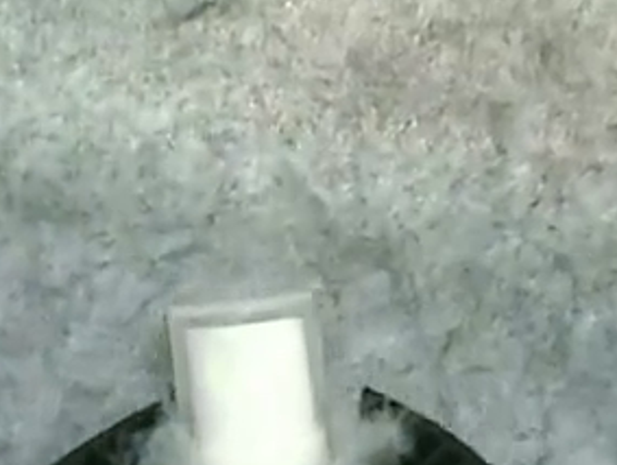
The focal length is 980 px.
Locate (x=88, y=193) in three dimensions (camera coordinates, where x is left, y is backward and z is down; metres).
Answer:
(0.026, -0.117, -0.005)

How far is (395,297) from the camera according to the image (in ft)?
0.423

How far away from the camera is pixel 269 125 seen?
0.405ft

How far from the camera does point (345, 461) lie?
111mm

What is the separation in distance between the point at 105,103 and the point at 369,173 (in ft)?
0.113

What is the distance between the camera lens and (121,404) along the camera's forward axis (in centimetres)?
11.9

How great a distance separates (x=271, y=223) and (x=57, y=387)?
0.033m

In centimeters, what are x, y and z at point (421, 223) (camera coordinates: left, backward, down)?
(-1.5, -13.0, -0.1)

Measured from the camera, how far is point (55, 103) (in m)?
0.116

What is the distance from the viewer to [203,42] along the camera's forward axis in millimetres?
121

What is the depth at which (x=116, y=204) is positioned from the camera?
0.388 feet

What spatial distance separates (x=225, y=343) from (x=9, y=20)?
4.7 centimetres

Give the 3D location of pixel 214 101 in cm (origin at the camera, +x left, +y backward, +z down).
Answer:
(1.2, -12.1, -1.6)

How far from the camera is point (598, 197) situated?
137 millimetres

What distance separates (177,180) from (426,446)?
0.043 metres

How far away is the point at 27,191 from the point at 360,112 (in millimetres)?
43

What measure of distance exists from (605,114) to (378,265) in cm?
3.8

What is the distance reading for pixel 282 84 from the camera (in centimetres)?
12.4
